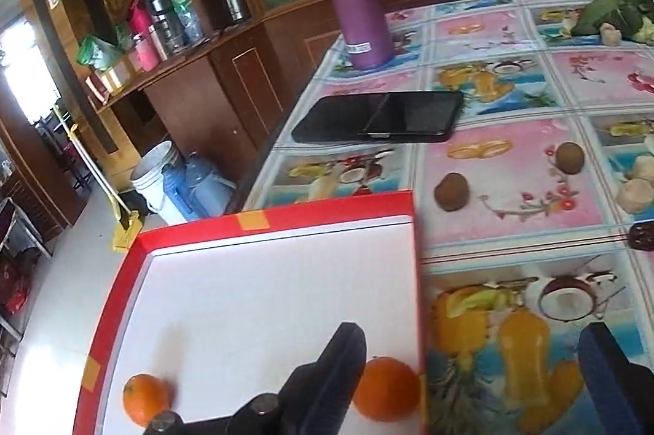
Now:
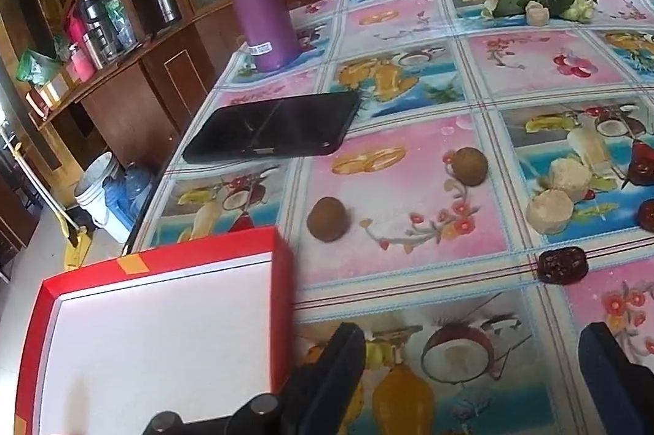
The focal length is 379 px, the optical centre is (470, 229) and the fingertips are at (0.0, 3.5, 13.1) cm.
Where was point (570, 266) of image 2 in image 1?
out of view
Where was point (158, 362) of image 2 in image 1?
[281, 308]
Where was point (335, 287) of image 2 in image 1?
[461, 246]
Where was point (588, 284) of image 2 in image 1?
out of view
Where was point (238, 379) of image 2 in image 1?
[371, 320]
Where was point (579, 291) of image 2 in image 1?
out of view
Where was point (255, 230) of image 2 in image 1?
[393, 195]
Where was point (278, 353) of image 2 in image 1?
[419, 297]
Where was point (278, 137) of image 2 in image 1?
[393, 124]
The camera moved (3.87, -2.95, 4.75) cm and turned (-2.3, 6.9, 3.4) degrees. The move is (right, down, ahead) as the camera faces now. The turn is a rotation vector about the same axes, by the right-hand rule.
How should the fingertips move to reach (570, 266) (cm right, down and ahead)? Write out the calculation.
Match in image 1: out of view, so can't triangulate
Depth by eye ≈ 17.9 cm
Right of the camera = (x - centre x) * depth / focal length = (570 - 470) * 17.9 / 379 = 4.7 cm
Down from the camera = (y - centre y) * depth / focal length = (266 - 229) * 17.9 / 379 = 1.7 cm
Offset = (right, down, depth) - fingertips = (4.7, 1.7, 17.9) - (0.0, 3.5, 13.1) = (4.7, -1.8, 4.8) cm
Would closing now pinch that exact spot? no
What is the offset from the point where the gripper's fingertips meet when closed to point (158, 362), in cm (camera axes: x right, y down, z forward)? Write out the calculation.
Match in image 1: (281, 308)
Lens distortion: too large to triangulate
Depth by eye ≈ 15.8 cm
Right of the camera ≈ -18.8 cm
Down from the camera ≈ 8.0 cm
Offset = (right, down, depth) - fingertips = (-18.8, 8.0, 15.8) - (0.0, 3.5, 13.1) = (-18.8, 4.5, 2.7) cm
Would closing now pinch that exact spot? no
